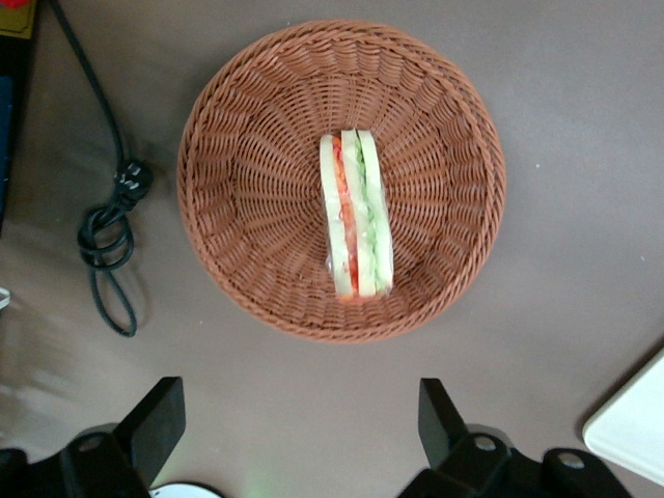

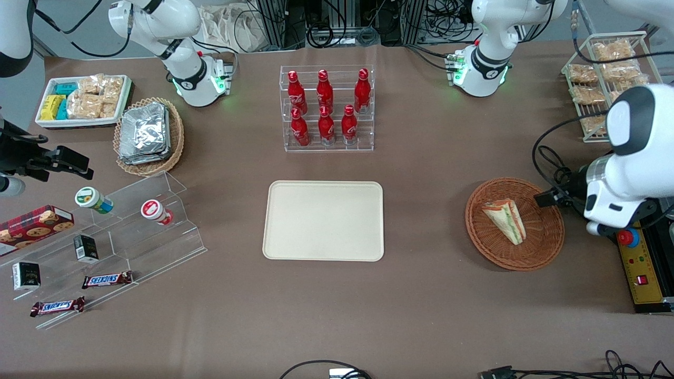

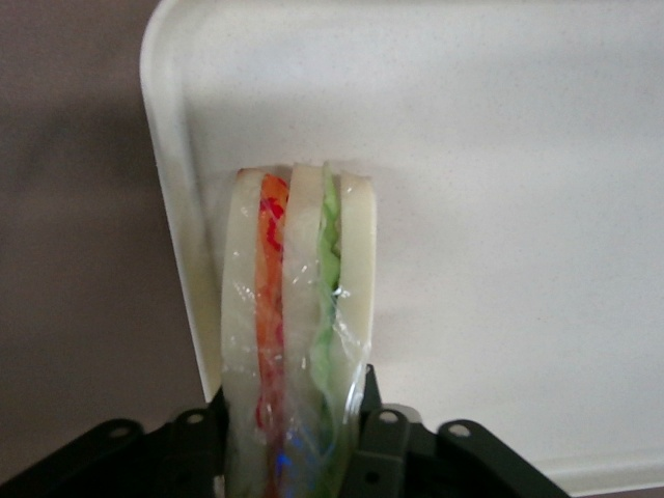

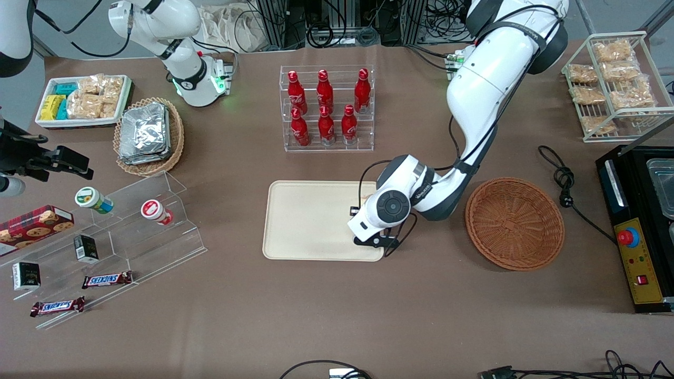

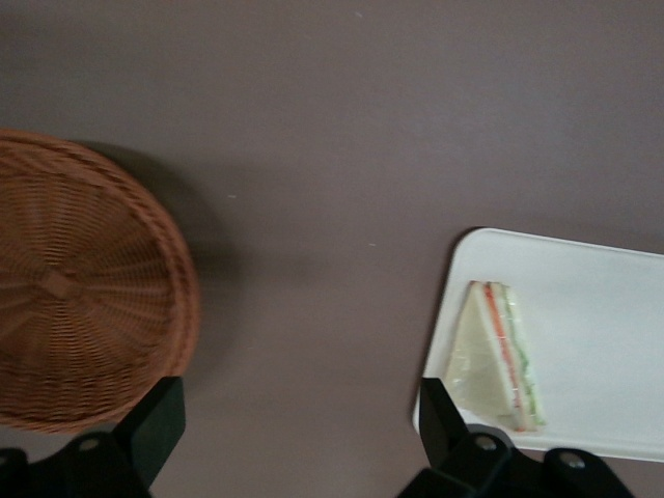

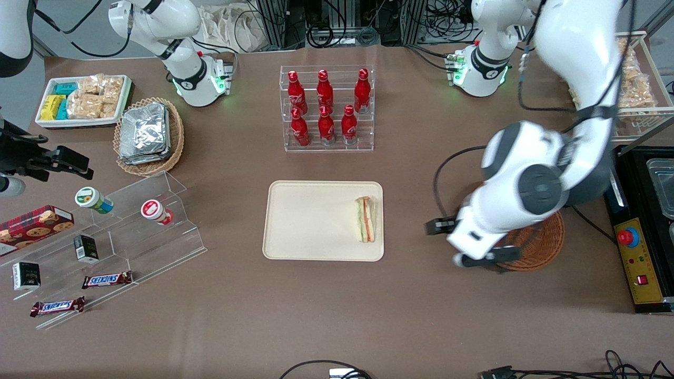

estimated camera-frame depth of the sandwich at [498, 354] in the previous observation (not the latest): 412 mm
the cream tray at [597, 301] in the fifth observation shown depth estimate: 455 mm
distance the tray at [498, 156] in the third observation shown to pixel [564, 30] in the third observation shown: 49 mm
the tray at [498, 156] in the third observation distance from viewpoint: 164 mm
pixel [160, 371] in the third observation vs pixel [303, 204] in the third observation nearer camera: pixel [303, 204] in the third observation
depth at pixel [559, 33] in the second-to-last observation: 377 mm
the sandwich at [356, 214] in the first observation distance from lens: 326 mm
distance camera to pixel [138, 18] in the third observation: 133 mm
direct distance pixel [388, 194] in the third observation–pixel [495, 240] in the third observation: 55 mm
